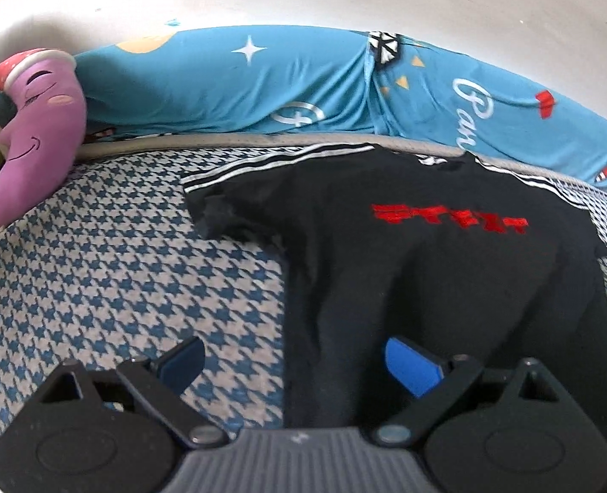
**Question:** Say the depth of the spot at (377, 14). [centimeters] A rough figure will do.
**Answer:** That's 43 centimeters.

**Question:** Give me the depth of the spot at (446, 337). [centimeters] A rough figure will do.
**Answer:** Close to 23 centimeters.

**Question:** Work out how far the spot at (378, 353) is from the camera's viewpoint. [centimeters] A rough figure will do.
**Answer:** The spot at (378, 353) sits about 21 centimeters away.

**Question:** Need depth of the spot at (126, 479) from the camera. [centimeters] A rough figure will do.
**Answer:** It's roughly 4 centimeters from the lens.

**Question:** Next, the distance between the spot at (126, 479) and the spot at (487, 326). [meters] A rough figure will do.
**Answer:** I get 0.28 meters.

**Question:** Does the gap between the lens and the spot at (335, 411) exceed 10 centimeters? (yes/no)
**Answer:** Yes

